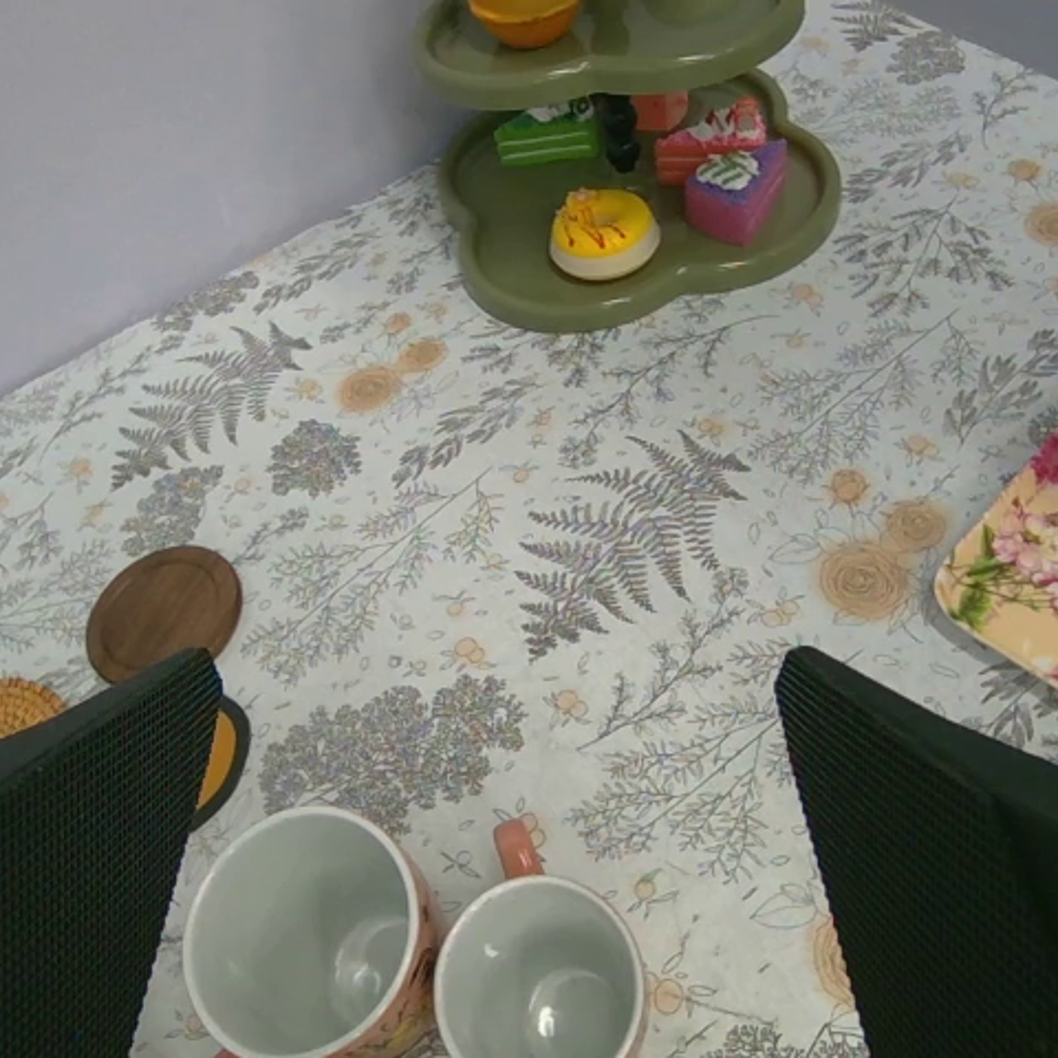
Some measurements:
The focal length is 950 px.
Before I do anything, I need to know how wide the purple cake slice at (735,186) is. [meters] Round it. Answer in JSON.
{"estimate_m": 0.05}

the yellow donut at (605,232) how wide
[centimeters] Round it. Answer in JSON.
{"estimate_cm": 7}

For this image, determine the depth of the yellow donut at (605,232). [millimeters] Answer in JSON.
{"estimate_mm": 582}

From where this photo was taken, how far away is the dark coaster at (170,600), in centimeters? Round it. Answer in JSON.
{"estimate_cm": 52}

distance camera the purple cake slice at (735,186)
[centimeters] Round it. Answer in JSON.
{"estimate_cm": 57}

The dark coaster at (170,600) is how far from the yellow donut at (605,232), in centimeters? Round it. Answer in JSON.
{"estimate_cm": 34}

